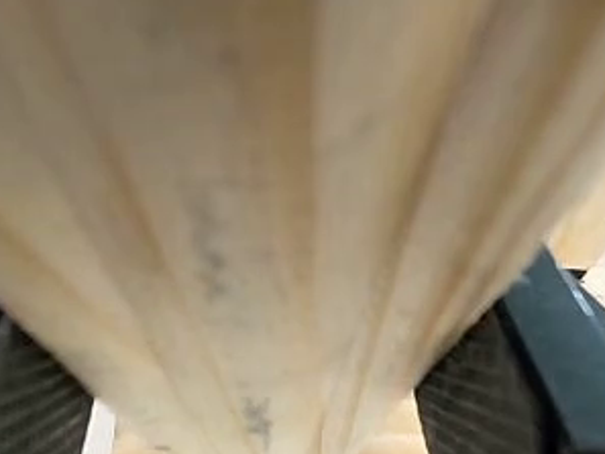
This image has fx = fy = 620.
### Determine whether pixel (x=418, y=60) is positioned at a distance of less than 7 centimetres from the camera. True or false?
True.

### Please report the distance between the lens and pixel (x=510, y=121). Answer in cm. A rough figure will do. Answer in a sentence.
Pixel (x=510, y=121) sits about 6 centimetres away.

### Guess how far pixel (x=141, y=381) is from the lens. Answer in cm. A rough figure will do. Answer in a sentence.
Pixel (x=141, y=381) sits about 7 centimetres away.

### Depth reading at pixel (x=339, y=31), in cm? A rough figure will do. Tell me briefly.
Somewhere near 5 centimetres.

